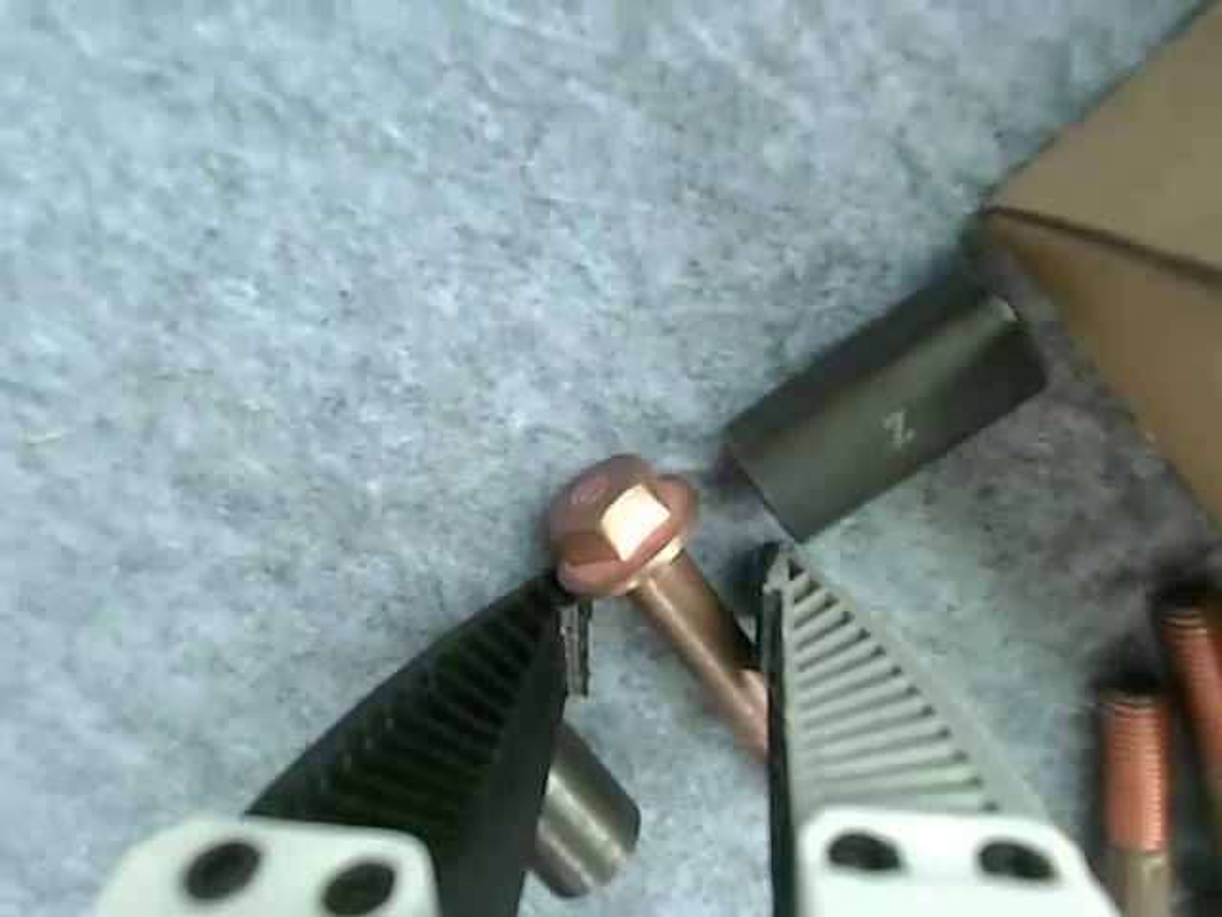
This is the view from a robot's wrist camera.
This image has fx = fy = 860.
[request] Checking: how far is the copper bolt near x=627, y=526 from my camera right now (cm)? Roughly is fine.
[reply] I'd estimate 10 cm.
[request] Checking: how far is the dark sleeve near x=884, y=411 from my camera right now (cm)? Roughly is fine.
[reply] I'd estimate 10 cm.
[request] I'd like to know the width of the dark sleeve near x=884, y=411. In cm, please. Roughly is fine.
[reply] The dark sleeve near x=884, y=411: about 2 cm.
